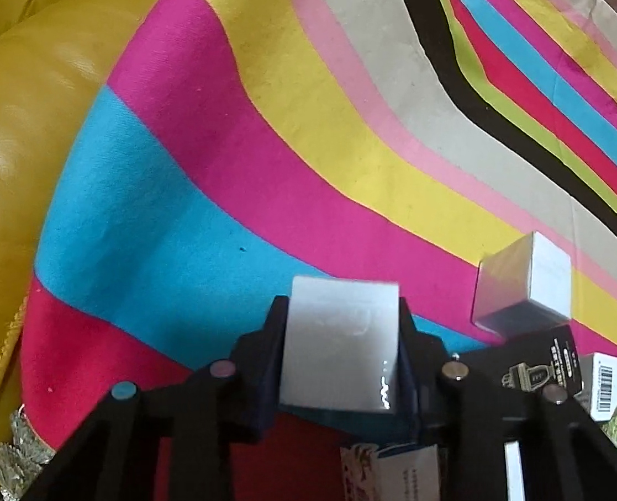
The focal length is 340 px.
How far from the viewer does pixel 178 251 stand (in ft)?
0.417

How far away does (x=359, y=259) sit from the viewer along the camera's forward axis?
158mm

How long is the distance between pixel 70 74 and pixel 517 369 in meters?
0.243

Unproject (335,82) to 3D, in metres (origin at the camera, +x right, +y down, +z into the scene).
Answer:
(0.012, -0.084, 0.156)

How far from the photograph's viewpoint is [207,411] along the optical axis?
0.068m

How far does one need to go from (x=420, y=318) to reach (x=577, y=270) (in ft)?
0.533

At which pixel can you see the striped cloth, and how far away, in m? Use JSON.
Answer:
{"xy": [237, 182], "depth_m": 0.138}

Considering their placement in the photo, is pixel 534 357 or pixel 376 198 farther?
pixel 376 198

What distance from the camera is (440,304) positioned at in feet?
0.527

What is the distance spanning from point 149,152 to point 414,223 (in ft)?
0.436

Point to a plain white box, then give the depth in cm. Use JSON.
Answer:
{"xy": [339, 342], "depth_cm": 9.9}

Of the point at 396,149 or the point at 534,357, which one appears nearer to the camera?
the point at 534,357

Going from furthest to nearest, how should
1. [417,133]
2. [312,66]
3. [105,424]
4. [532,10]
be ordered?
[532,10] > [417,133] > [312,66] > [105,424]

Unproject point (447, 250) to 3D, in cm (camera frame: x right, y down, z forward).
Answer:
(7.5, 0.1, 17.5)

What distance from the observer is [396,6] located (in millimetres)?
161

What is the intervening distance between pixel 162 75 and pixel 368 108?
0.121 m

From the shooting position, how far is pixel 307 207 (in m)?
0.157

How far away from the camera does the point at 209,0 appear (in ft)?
0.285

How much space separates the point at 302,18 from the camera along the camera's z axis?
0.129 m
